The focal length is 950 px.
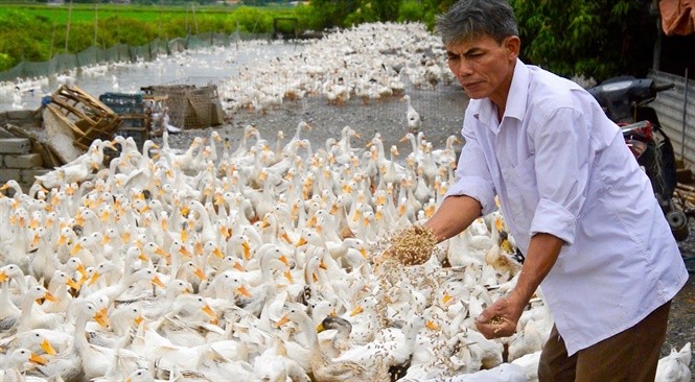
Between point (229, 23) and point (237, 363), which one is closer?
point (237, 363)

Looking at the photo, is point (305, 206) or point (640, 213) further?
point (305, 206)

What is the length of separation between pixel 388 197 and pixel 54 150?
4.14 meters

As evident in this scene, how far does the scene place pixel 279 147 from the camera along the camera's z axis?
9914mm

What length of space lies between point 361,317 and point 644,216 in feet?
9.52

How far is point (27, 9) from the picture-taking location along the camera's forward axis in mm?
36969

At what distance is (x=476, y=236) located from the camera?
689 centimetres

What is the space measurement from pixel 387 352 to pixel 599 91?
2.80 meters

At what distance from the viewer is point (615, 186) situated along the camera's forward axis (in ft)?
8.02

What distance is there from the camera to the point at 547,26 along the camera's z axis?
1043cm

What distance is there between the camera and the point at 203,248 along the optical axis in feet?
21.1

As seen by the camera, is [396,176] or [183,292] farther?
[396,176]

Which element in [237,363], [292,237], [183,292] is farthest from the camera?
[292,237]

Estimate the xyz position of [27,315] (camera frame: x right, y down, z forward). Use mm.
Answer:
(-1796, 701, 5324)

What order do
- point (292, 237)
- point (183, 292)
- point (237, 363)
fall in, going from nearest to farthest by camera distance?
point (237, 363) → point (183, 292) → point (292, 237)

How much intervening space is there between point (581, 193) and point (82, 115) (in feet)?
29.4

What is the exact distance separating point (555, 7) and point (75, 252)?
19.9 ft

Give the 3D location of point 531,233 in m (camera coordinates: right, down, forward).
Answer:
(0.46, 0.11, 2.37)

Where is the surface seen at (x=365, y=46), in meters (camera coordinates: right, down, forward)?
(0.54, -4.38, 28.70)

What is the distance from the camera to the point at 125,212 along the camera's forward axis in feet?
24.1

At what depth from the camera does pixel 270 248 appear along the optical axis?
20.0 feet

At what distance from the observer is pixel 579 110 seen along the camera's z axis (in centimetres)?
236

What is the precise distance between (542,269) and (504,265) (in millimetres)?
4002
